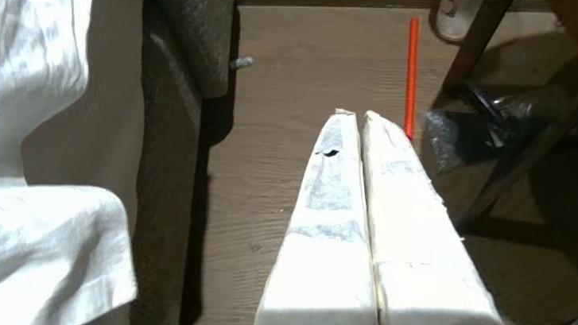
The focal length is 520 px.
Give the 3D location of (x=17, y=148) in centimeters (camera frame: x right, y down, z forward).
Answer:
(-12.5, -0.6, 24.3)

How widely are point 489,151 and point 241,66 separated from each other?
0.424 metres

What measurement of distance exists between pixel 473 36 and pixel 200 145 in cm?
42.7

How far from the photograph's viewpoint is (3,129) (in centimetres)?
22.3

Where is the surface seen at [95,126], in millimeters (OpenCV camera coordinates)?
(-130, -24, 353)

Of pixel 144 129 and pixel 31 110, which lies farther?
pixel 144 129

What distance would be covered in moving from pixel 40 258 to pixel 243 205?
1.866 feet

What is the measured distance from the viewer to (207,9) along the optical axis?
57.7 cm

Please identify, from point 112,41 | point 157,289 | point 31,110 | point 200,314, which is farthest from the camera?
point 200,314

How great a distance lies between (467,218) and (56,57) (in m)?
0.621

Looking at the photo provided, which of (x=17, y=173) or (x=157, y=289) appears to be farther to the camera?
(x=157, y=289)

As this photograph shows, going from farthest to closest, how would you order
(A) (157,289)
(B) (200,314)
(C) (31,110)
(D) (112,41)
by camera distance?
(B) (200,314)
(A) (157,289)
(D) (112,41)
(C) (31,110)

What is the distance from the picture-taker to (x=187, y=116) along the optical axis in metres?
0.616

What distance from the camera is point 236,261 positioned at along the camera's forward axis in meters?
0.740

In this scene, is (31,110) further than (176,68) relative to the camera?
No

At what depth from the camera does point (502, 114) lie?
81.2 cm

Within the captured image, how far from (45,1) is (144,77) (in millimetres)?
225

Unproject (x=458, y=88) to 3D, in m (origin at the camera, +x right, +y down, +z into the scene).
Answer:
(0.278, -0.121, 0.834)

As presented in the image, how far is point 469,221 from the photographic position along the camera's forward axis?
2.402 feet

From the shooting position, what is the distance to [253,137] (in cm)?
81.2

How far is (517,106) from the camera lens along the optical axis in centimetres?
81.9

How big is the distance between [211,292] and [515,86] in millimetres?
588

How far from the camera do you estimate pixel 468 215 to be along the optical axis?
2.353ft
